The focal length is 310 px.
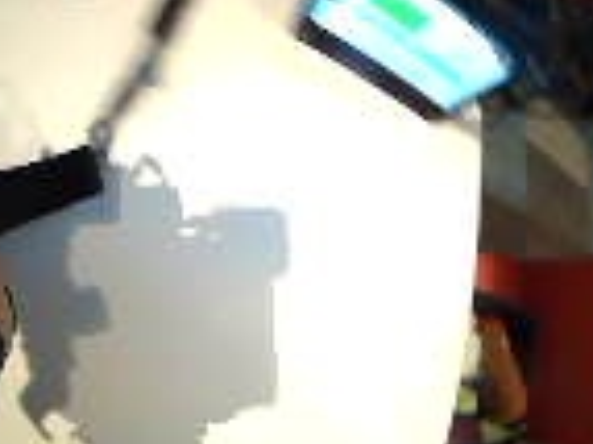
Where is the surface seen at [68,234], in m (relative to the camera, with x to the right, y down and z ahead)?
(-0.121, 0.008, 0.147)

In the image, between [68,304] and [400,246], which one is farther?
[400,246]

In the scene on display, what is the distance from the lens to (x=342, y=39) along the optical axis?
0.181 meters

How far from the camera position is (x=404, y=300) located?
0.200 metres

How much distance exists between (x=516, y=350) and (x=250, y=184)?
612 mm

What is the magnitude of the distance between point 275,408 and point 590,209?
242.1 cm

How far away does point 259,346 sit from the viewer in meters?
0.173

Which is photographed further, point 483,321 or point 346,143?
point 483,321

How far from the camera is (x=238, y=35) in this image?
0.187 meters

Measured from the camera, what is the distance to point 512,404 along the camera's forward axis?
42.4 cm

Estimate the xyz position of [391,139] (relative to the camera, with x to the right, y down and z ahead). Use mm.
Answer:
(67, -59, 210)

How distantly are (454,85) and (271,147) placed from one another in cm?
12.5

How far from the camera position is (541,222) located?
1.333 metres

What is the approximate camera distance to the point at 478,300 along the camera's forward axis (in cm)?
46.5

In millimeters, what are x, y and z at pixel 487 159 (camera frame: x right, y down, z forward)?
(844, -273, 1217)

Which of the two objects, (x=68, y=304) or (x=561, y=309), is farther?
(x=561, y=309)

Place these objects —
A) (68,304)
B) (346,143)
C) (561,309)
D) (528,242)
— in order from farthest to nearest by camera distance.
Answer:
(528,242) → (561,309) → (346,143) → (68,304)

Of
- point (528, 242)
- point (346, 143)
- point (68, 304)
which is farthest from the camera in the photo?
point (528, 242)

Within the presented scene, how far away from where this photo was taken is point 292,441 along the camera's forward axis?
172 mm

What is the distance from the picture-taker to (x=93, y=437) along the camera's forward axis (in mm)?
136

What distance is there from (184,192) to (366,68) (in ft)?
0.472

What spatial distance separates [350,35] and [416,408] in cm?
26.0

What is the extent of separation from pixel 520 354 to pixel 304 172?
589mm
